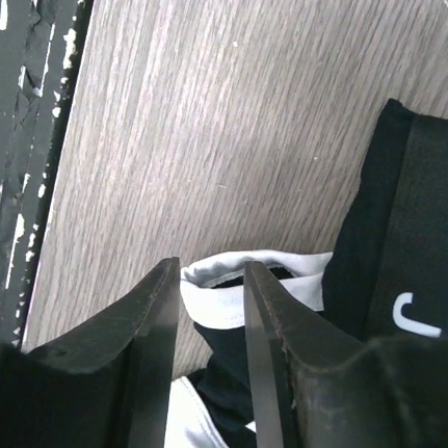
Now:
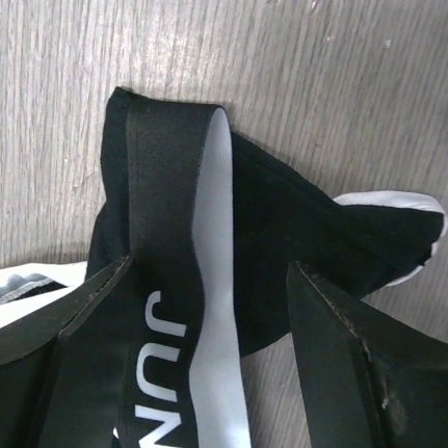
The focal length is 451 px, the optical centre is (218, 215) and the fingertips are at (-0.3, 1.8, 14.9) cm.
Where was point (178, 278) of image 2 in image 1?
[435, 285]
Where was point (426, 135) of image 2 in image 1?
out of view
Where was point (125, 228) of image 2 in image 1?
[382, 230]
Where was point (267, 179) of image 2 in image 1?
out of view
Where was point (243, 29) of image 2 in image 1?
out of view
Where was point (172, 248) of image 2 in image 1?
[438, 255]
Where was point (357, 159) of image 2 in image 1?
out of view
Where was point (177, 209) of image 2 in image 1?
out of view
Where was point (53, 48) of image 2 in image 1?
[333, 54]
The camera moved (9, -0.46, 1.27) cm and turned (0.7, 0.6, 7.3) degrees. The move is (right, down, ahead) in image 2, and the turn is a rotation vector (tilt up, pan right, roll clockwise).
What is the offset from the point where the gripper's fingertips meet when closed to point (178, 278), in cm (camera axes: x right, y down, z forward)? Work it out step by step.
In image 1: (435, 285)
Lens distortion: small
With the camera's turn undone = (435, 285) rotated by (-0.7, -0.6, -7.3) degrees = (437, 262)
Shift in x = 437 - 178 = 259 px
Pixels from centre = 437 - 218 = 219 px
Depth = (focal length * move right - pixels from centre * move ahead) / shift = (451 * 9 - 219 * 1.27) / 259 = (4059 - 278.13) / 259 = 3780.87 / 259 = 14.6 cm
Right of the camera = (x - centre x) * depth / focal length = (178 - 218) * 14.6 / 451 = -1.3 cm
Down from the camera = (y - centre y) * depth / focal length = (278 - 215) * 14.6 / 451 = 2.0 cm
Offset = (right, down, depth) - fingertips = (-1.3, 2.0, 14.6) - (-0.3, 1.8, 14.9) = (-1.0, 0.2, -0.3) cm
If I closed now, would that point be between the fingertips? yes
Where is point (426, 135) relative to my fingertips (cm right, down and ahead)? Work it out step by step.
In image 1: out of view, so can't triangulate
Depth ~ 15.1 cm
Right of the camera = (x - centre x) * depth / focal length = (426 - 218) * 15.1 / 451 = 7.0 cm
Down from the camera = (y - centre y) * depth / focal length = (135 - 215) * 15.1 / 451 = -2.7 cm
Offset = (right, down, depth) - fingertips = (7.0, -2.7, 15.1) - (-0.3, 1.8, 14.9) = (7.3, -4.5, 0.2) cm
If I closed now, would that point be between the fingertips? no
